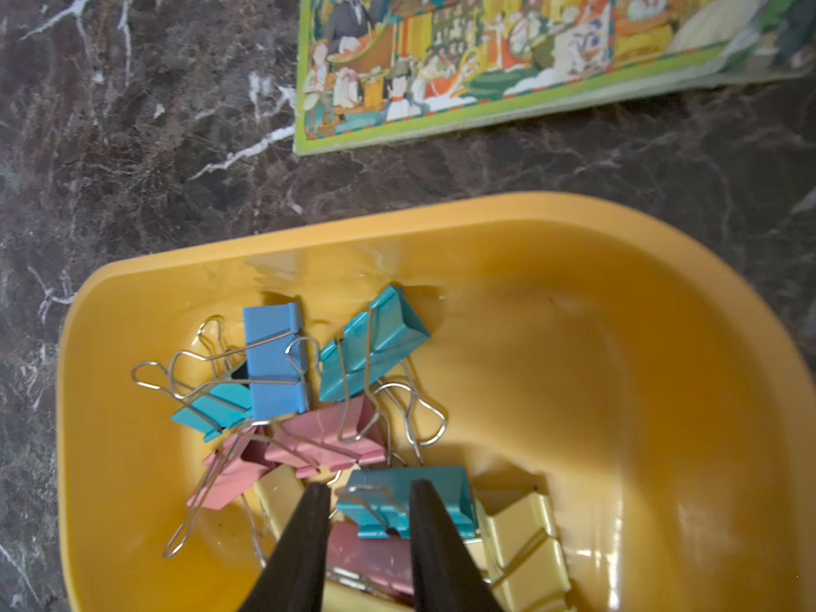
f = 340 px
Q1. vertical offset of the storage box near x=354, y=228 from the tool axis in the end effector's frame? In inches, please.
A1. Up 2.5 inches

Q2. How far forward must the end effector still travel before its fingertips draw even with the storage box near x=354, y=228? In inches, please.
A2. About 1.2 inches

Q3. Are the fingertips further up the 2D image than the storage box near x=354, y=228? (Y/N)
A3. N

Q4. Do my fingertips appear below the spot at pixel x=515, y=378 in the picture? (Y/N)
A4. Y

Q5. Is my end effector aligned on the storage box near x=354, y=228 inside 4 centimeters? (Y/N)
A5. N

